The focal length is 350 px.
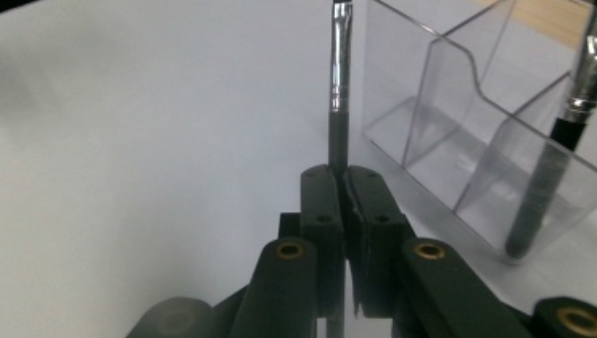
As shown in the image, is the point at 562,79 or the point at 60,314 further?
the point at 60,314

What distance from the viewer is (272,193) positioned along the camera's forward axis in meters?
0.223

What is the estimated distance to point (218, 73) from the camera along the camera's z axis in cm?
29.7

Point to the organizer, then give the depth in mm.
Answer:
(449, 94), 151 mm

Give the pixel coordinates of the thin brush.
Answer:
[338, 70]

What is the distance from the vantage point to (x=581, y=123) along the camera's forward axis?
0.480 feet

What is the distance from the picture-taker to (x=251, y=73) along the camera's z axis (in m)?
0.293

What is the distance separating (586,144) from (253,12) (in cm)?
29.5

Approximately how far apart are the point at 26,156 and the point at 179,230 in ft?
0.485

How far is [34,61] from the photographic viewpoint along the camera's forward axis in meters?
0.335

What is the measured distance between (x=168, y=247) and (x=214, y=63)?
0.168 metres

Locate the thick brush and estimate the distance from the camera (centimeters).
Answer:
(584, 84), 14.0 centimeters

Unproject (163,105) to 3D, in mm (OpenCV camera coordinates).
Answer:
(-108, -51, 282)

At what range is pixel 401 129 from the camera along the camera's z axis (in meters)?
0.199

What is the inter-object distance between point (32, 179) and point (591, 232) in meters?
0.357

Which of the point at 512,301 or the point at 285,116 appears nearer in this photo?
the point at 512,301

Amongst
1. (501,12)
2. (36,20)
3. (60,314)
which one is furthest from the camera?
(36,20)

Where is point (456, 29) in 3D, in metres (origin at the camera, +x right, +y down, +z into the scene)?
(0.068, -0.060, 0.148)

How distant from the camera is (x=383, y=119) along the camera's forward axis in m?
0.211

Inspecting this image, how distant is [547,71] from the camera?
25.5 centimetres
